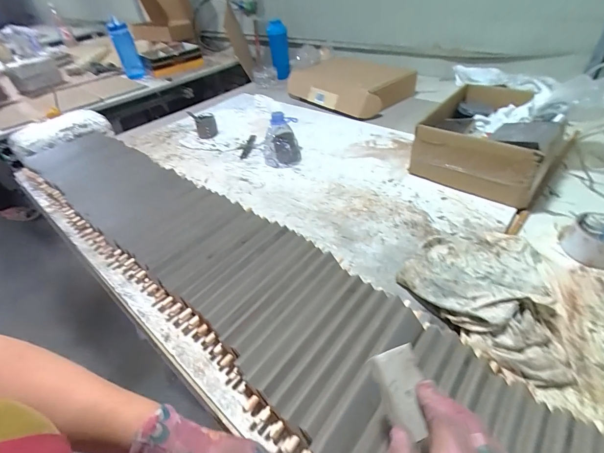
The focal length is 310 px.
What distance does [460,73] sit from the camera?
1.06 m

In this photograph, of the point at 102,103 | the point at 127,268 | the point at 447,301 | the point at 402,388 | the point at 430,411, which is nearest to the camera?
the point at 430,411

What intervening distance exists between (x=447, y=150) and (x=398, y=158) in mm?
181

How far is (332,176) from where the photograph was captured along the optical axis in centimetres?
76.8

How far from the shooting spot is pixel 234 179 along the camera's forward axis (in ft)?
2.71

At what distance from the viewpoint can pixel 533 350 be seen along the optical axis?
0.39 meters

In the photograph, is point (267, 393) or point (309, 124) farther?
point (309, 124)

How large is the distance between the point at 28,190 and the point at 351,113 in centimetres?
98.4

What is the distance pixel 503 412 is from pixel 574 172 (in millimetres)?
641

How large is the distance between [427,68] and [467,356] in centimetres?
104.9

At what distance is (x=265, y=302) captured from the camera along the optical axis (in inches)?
16.87

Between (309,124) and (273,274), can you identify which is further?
(309,124)

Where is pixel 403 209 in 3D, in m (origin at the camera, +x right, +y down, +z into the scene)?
(0.214, -0.037, 0.647)

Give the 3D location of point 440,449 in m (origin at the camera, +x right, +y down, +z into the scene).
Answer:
(0.088, 0.143, 0.196)

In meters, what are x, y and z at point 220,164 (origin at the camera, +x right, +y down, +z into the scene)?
(-0.243, -0.187, 0.918)

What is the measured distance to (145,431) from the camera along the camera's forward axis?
10.56 inches

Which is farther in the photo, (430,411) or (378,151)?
(378,151)

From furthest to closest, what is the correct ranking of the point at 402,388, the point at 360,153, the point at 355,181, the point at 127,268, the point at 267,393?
the point at 360,153 > the point at 355,181 > the point at 127,268 > the point at 267,393 > the point at 402,388

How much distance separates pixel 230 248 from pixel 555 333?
50.9 cm

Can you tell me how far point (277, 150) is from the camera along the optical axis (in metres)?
0.85

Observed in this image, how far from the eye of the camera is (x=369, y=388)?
0.34 metres

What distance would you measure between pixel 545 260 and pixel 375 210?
308 millimetres

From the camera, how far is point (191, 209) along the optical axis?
636 mm
